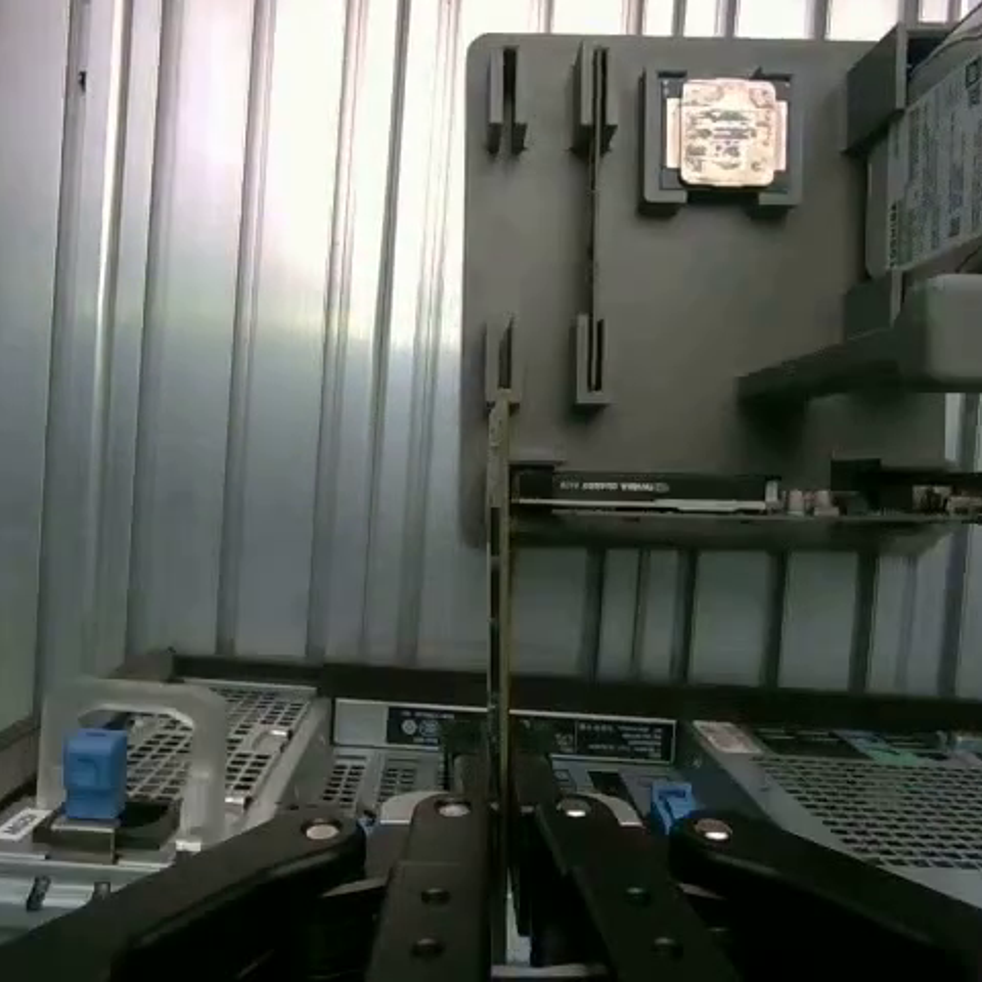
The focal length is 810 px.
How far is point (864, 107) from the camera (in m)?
0.326
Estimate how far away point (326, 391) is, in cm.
34.7
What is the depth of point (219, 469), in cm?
34.7
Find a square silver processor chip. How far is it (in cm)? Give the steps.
Pixel: (725, 127)
Opposite edges: (667, 132), (784, 132)
Apparent span = 784 - 667 = 117 px
Real span ~ 4.8 cm
Depth = focal length * real span / apparent span = 810 * 4.8 / 117 = 33.2 cm
